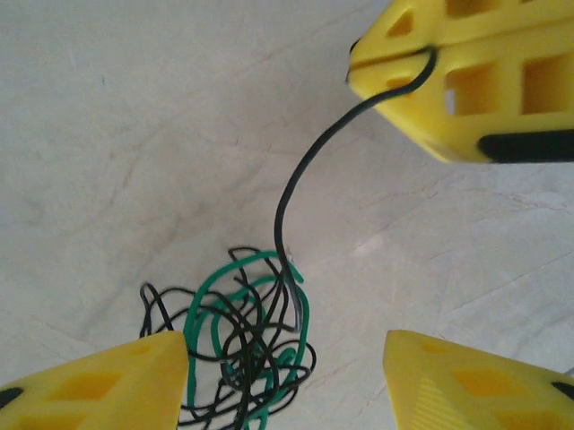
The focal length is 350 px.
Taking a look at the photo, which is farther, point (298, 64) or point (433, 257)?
point (433, 257)

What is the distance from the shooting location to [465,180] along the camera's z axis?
0.193 m

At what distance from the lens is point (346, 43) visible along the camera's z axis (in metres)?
0.158

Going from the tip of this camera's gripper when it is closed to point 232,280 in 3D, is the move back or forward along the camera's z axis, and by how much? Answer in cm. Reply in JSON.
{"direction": "forward", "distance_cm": 6.9}

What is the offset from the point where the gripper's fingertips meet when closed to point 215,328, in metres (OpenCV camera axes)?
(-0.031, 0.016, 0.068)

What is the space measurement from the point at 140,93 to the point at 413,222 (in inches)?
5.69

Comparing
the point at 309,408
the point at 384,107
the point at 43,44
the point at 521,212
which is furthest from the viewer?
the point at 521,212

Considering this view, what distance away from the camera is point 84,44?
0.128m

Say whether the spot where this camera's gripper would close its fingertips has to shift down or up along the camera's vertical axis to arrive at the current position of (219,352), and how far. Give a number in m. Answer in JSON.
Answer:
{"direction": "down", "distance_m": 0.028}

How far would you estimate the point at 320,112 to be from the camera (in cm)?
16.0

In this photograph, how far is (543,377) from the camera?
0.065m

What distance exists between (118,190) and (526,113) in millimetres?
134

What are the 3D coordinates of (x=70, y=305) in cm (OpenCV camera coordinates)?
(-8.6, 3.7, 14.2)

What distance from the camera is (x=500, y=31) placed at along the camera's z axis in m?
0.066

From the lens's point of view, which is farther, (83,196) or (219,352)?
(219,352)

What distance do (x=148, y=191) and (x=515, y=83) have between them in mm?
127

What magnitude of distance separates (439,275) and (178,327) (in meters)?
0.143

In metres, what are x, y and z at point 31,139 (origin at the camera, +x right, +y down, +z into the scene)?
(-0.092, -0.028, 0.128)

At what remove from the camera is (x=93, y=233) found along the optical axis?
14.0cm

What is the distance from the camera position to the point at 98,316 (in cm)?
14.6

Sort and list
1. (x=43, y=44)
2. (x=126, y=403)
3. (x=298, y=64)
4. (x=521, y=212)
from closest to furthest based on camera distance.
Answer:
(x=126, y=403)
(x=43, y=44)
(x=298, y=64)
(x=521, y=212)

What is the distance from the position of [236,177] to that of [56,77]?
0.076 metres

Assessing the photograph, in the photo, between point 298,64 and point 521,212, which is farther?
point 521,212

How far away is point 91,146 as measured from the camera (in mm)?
135

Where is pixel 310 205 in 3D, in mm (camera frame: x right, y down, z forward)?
(14, -5, 167)

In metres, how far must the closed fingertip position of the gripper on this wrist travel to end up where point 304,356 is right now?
0.096
